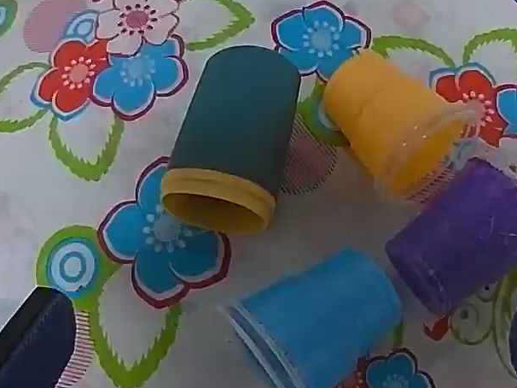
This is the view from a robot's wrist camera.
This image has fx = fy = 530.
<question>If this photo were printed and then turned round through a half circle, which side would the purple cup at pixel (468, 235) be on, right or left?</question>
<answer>Left.</answer>
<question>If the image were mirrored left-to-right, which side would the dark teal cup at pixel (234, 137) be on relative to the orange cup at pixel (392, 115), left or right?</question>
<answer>Right.</answer>
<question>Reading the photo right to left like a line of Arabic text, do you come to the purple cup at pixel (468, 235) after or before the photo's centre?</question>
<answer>Before.</answer>
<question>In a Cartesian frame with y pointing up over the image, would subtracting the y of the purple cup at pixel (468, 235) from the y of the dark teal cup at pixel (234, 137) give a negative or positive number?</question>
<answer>Positive.</answer>
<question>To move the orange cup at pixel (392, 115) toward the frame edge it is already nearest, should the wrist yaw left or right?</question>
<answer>Left.</answer>
